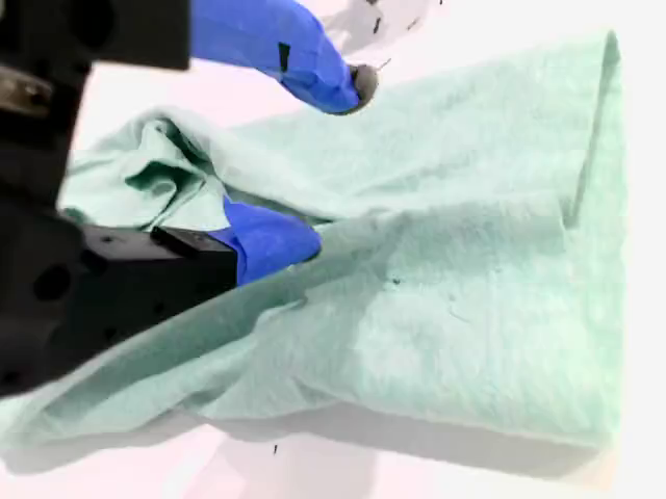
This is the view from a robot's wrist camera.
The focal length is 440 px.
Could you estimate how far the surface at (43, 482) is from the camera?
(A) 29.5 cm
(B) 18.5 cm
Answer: B
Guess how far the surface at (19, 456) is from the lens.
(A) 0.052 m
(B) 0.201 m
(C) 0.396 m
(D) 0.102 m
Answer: B
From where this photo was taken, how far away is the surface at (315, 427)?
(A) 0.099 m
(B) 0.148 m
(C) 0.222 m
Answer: B
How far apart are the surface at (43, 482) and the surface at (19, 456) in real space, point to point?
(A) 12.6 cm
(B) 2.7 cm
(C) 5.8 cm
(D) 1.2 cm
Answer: B
